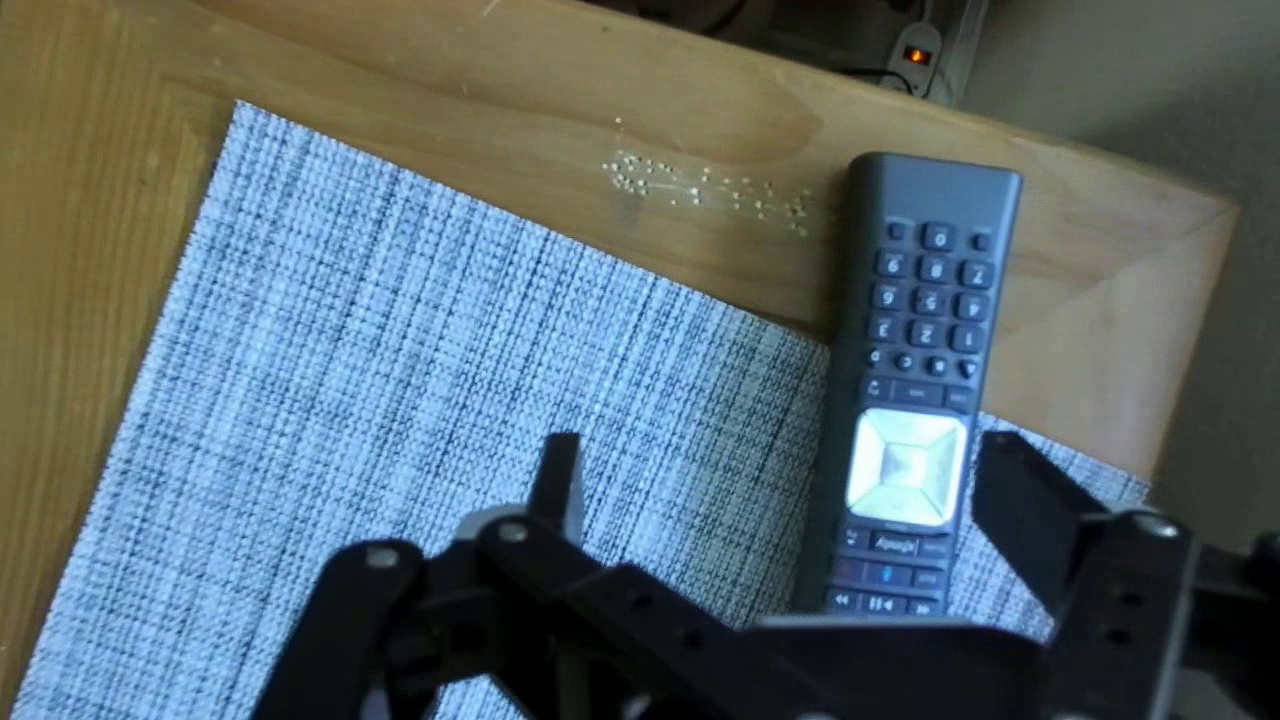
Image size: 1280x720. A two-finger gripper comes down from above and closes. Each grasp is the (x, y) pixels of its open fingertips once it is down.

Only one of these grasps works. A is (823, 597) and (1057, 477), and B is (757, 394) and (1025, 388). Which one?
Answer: B

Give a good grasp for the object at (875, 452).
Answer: [[791, 379], [989, 401]]

